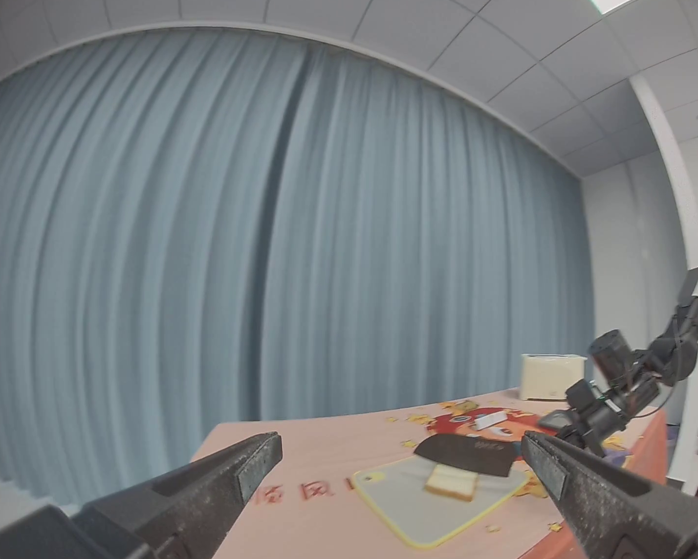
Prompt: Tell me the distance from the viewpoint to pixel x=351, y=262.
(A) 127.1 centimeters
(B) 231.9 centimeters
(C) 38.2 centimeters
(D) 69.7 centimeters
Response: (A)

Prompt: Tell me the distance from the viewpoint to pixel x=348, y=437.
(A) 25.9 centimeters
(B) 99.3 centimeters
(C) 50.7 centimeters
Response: (C)

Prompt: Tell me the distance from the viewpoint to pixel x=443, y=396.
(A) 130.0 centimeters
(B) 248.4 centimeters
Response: (A)

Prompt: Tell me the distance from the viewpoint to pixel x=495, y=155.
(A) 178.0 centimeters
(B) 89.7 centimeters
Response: (A)

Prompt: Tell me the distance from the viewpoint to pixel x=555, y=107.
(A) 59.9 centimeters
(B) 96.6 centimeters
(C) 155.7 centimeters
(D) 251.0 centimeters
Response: (C)

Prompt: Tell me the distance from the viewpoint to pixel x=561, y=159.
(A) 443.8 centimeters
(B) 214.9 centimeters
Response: (B)

